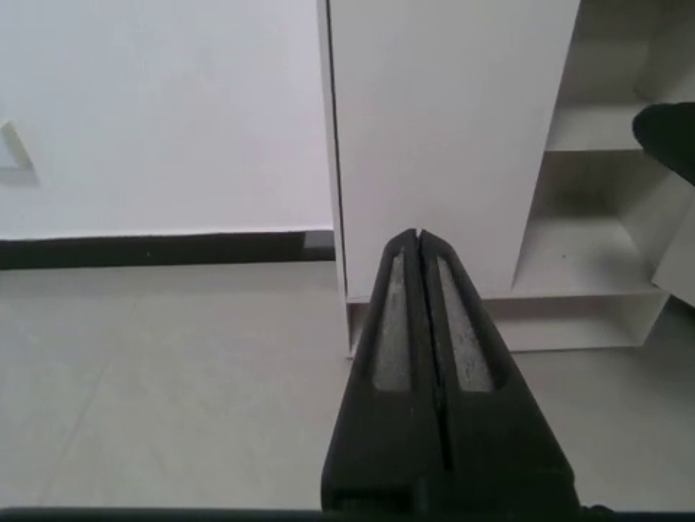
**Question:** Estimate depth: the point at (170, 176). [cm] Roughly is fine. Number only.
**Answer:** 73

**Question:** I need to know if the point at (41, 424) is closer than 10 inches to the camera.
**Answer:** No

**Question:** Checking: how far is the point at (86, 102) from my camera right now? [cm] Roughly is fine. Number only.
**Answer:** 66

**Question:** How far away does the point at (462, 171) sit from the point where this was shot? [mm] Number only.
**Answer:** 475

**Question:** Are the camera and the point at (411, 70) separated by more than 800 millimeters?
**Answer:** No

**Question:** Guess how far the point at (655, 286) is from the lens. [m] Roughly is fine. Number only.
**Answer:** 0.58

